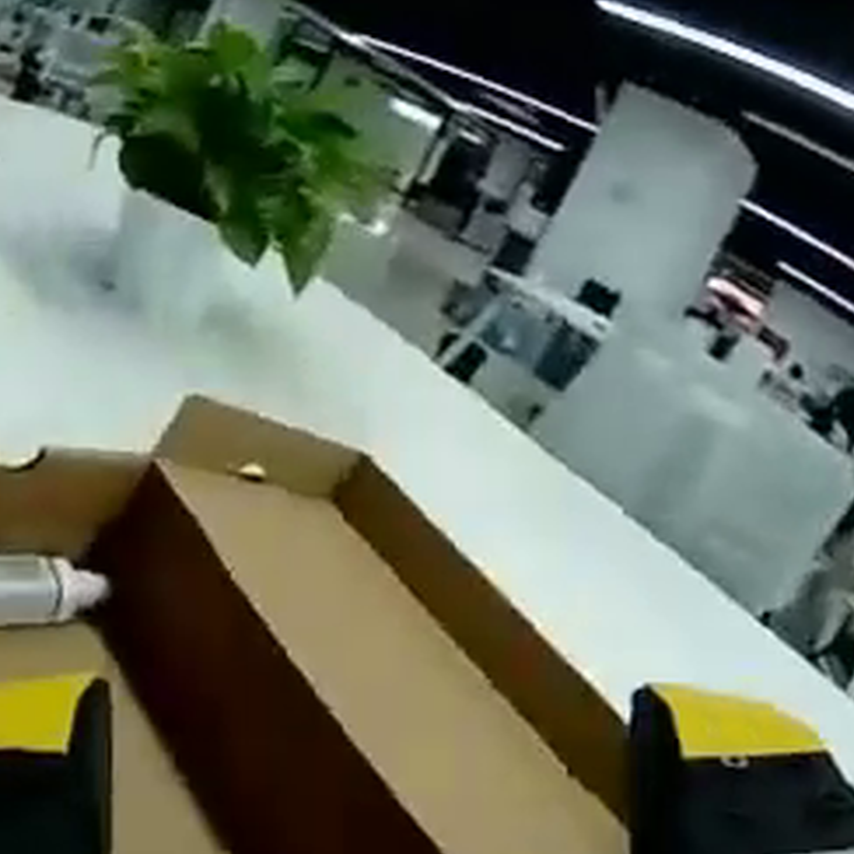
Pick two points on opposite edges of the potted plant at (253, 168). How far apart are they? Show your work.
True span ≈ 25.9 cm
Edge pixels: (129, 179), (369, 159)
Apparent span = √((369 − 129)² + (179 − 159)²) = 241 px
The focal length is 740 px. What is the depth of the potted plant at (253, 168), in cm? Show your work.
Distance from the camera = focal length × true span / apparent span = 740 × 25.9 / 241 = 79.5 cm
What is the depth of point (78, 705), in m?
0.094
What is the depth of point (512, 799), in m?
0.276
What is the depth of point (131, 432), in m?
0.563
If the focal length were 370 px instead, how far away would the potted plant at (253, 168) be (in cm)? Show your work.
Distance from the camera = focal length × true span / apparent span = 370 × 25.9 / 241 = 39.8 cm
